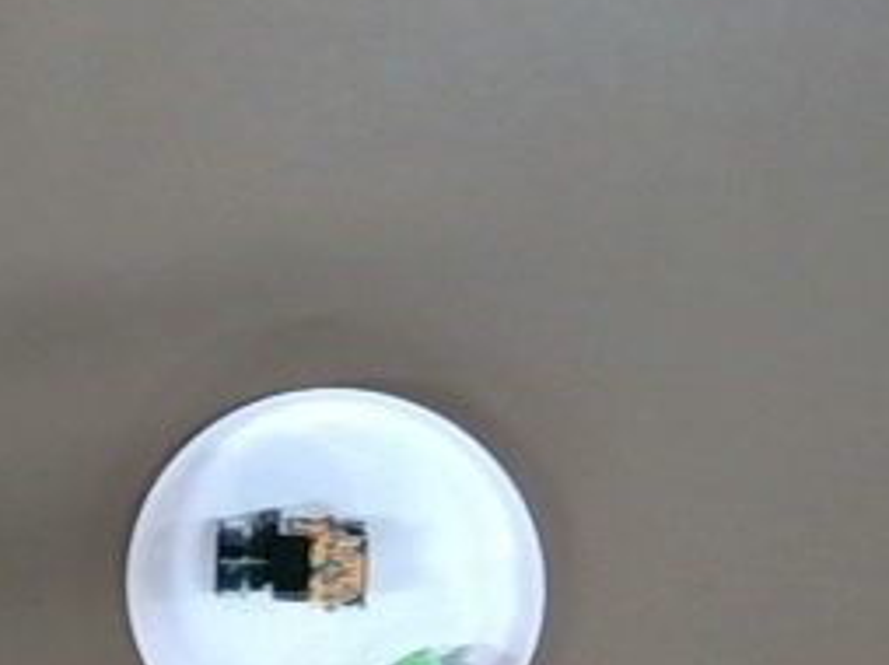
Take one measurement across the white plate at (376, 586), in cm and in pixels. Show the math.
Physical size ~ 18.6 cm
Endpoints: (127, 586), (544, 586)
Size in the image = 544 - 127 = 417 px
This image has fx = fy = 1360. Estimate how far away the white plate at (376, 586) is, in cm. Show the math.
Depth = focal length * physical size / size in the image = 1360 * 18.6 / 417 = 60.7 cm
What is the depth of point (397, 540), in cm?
61.0
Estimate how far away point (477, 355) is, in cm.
59.8
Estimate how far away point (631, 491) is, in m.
0.604
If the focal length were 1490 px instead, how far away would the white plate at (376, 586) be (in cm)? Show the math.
Depth = focal length * physical size / size in the image = 1490 * 18.6 / 417 = 66.5 cm
